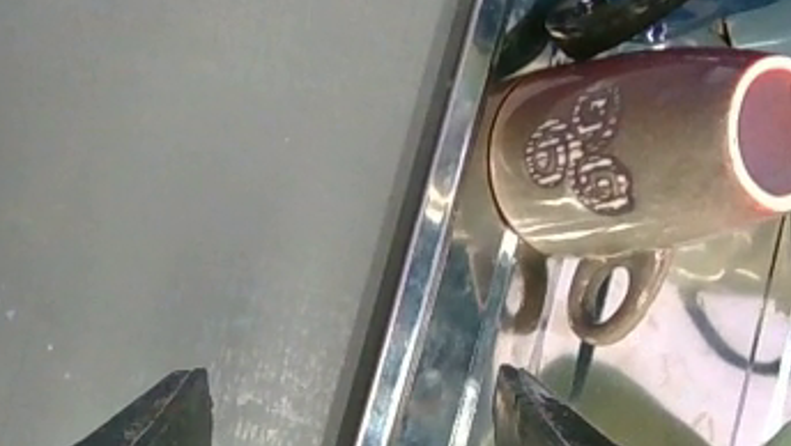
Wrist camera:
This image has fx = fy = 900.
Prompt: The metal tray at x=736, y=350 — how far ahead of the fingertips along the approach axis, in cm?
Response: Something like 12.7 cm.

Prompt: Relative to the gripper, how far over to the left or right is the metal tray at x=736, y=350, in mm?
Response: Just about 155 mm right.

